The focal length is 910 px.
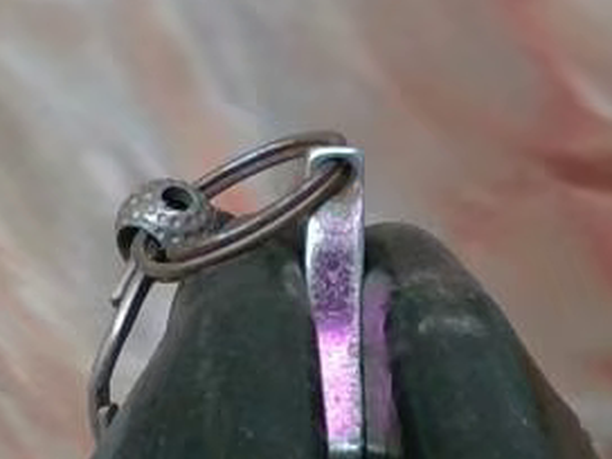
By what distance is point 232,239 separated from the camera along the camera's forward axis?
83 mm

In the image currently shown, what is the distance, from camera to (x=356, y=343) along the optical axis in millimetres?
76

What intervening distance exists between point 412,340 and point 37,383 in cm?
39.1

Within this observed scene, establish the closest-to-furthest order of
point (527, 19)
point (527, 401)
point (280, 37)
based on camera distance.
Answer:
point (527, 401)
point (527, 19)
point (280, 37)

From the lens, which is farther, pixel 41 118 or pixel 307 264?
pixel 41 118

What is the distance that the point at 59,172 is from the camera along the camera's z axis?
13.25 inches

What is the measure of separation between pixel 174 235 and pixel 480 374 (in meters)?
0.034

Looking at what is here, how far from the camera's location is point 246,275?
3.02 inches

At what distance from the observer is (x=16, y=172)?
1.163 ft

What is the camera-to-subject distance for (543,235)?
0.226m

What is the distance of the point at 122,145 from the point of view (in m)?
0.307

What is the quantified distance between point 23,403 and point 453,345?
0.418 m

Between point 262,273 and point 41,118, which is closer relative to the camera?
point 262,273

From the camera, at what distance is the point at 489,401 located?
65mm

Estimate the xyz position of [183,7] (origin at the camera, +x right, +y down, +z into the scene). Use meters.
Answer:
(-0.036, -0.065, 0.261)

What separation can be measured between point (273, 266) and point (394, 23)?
155 mm

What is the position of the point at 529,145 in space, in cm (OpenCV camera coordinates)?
(5.3, -2.0, 21.7)
